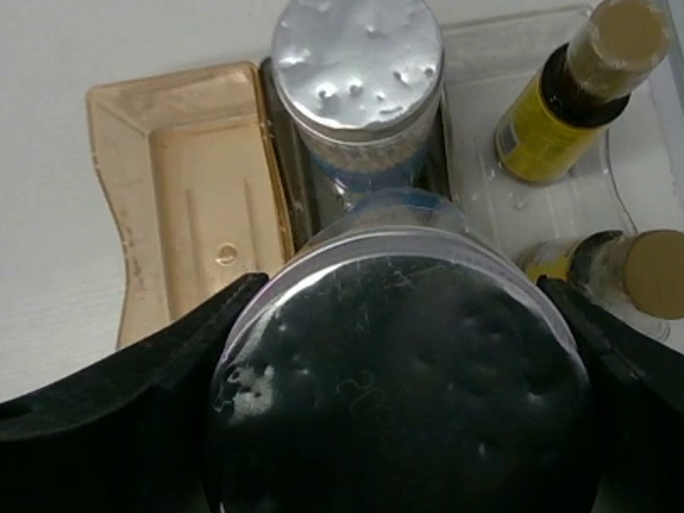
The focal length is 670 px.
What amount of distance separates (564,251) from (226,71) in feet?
0.558

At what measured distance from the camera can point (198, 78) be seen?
12.09 inches

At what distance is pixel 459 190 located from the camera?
35.5 cm

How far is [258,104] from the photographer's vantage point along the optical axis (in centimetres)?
30.2

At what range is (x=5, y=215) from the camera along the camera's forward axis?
1.231 feet

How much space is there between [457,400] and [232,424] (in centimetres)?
3.1

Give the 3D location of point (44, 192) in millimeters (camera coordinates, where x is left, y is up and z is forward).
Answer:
(161, 36, 375)

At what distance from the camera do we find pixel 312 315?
9.5cm

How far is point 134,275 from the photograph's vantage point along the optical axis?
0.333 metres

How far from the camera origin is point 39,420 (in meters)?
0.074

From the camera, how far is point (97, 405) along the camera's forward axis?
8.2cm

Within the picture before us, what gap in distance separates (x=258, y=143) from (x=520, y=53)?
153mm

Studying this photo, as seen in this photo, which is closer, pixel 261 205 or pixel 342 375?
pixel 342 375

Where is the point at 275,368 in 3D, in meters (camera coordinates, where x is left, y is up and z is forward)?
(0.009, -0.015, 0.094)

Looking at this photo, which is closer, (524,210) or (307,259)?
(307,259)

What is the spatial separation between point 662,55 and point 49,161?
31.6cm

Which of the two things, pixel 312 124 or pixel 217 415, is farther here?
pixel 312 124

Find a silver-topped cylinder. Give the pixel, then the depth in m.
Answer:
(398, 435), 0.093 m
